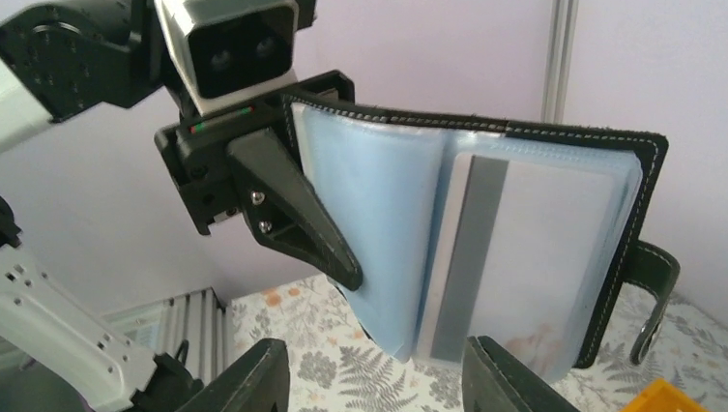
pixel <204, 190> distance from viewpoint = 0.199 meters
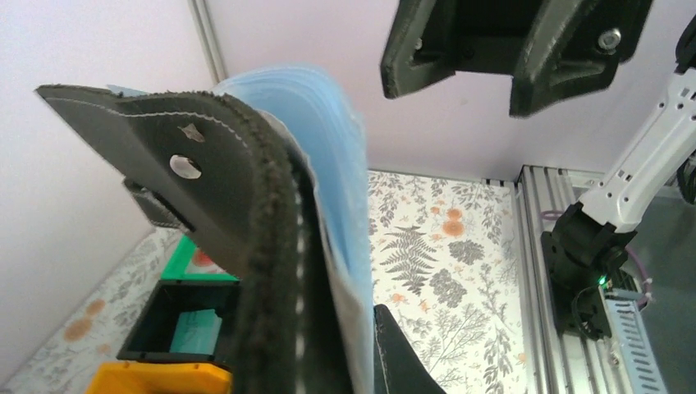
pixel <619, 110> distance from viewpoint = 0.681 meters
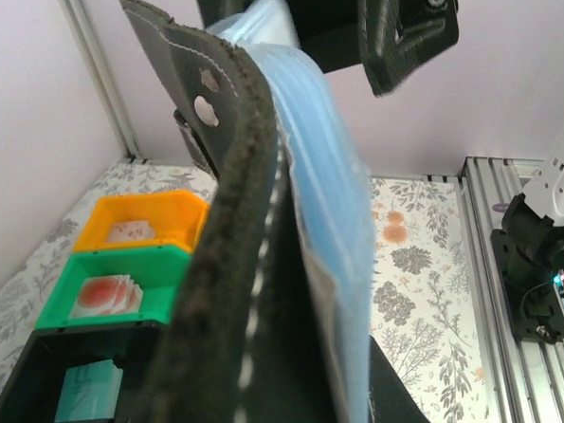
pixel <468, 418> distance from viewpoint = 0.445 meters
